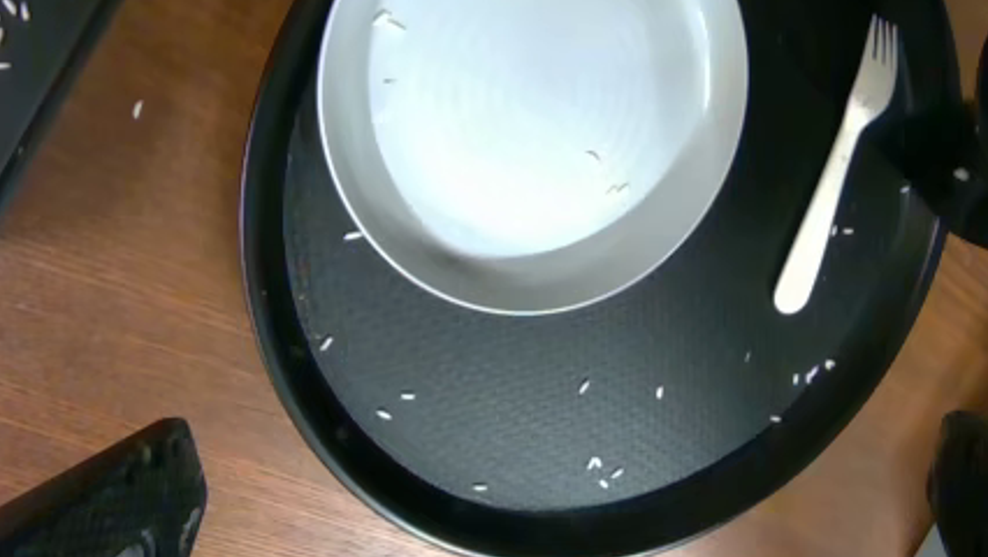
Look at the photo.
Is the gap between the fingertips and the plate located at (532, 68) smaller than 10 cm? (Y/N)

N

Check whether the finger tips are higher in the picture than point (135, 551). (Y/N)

Y

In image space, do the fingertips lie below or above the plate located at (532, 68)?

below

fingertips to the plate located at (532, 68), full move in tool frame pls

left 1.8 cm, down 2.2 cm, forward 23.8 cm

